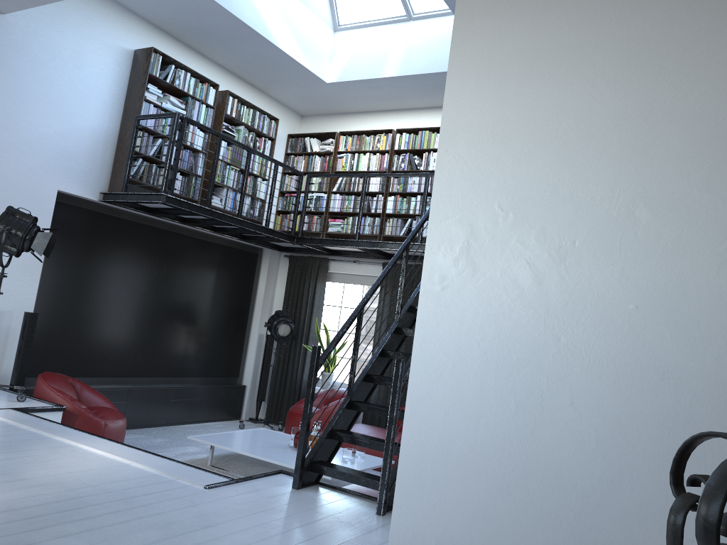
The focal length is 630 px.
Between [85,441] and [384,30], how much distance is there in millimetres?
5787

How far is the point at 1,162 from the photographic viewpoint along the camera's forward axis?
570cm

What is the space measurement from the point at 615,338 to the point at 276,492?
2.06 meters

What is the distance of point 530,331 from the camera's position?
2.70 meters

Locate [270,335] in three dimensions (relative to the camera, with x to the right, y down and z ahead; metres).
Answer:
(-1.23, 1.16, 8.29)

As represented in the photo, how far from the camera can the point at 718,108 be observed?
8.15ft

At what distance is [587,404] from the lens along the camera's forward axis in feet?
8.31

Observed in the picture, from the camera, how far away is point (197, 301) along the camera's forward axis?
8049mm

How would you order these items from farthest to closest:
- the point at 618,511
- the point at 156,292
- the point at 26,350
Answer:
the point at 156,292, the point at 26,350, the point at 618,511

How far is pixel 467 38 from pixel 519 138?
0.61 metres

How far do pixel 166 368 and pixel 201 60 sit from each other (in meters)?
3.80

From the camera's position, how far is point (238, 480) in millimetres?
3624

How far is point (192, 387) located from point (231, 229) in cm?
206

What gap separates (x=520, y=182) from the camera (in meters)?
2.84

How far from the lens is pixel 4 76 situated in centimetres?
569

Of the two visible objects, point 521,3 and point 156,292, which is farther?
point 156,292

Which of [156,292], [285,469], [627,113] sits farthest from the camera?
[156,292]

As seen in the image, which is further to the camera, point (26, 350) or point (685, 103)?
point (26, 350)

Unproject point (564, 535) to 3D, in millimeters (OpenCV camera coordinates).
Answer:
(794, 1141, 2490)

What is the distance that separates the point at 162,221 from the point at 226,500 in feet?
15.8

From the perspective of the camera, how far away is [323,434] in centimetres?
388

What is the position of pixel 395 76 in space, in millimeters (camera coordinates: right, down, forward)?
(390, -2058, 7600)

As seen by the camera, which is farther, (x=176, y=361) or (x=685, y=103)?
(x=176, y=361)
